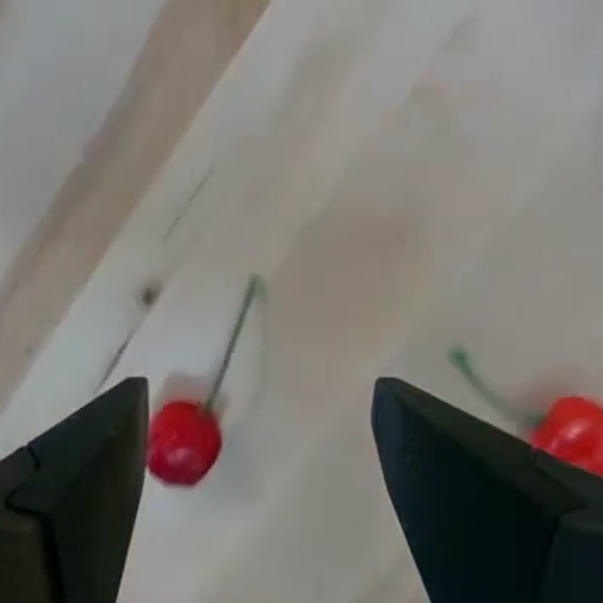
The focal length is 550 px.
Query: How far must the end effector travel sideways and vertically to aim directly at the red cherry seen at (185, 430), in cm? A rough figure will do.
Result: The offset is 2 cm to the left and 3 cm down.
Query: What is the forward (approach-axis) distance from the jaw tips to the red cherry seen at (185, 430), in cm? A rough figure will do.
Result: 4 cm.
